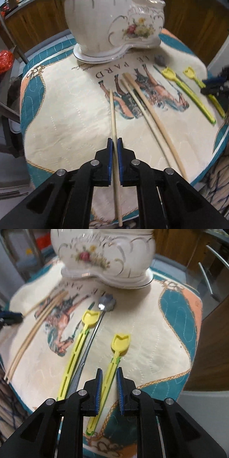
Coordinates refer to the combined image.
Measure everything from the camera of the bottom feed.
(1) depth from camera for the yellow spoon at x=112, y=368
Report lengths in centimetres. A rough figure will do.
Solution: 13
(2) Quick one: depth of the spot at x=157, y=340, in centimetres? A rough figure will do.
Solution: 14
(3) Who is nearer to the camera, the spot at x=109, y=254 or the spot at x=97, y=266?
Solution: spot at x=109, y=254
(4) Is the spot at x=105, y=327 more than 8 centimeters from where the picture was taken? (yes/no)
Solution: yes
